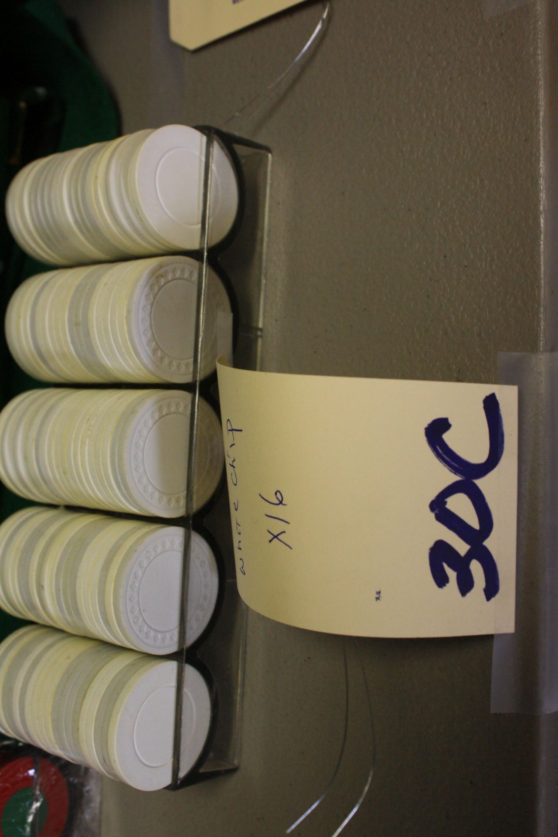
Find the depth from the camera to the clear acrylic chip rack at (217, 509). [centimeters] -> Estimated at 36.1 centimeters.
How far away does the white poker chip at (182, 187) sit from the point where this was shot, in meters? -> It's about 0.361 meters away.
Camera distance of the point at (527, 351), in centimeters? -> The camera is 30.6 centimeters from the point at (527, 351).
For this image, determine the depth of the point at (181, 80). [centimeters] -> 40.5 centimeters.
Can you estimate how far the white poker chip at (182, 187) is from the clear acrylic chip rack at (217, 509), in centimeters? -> ~10.0 centimeters
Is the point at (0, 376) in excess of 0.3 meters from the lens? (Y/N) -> Y
